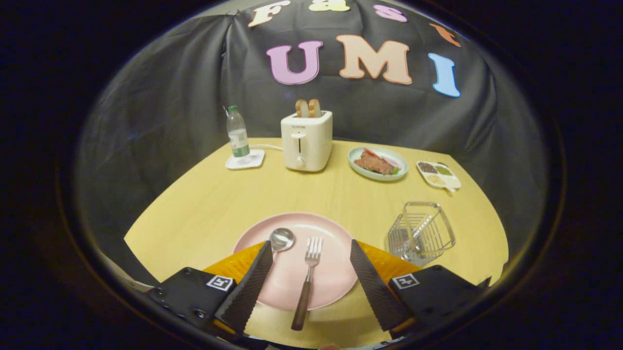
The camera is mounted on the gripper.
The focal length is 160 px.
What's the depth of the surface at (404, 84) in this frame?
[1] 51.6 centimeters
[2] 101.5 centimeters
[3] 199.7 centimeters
[1] 51.6 centimeters
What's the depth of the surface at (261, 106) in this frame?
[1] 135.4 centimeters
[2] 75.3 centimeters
[2] 75.3 centimeters
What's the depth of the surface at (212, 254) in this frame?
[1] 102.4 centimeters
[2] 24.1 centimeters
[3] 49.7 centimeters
[2] 24.1 centimeters
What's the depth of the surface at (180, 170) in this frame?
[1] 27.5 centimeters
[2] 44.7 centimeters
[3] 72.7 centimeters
[3] 72.7 centimeters
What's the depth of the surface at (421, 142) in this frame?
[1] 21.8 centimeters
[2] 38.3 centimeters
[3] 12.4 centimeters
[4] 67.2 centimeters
[4] 67.2 centimeters
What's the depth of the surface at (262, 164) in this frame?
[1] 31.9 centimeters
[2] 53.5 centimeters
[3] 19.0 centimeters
[2] 53.5 centimeters
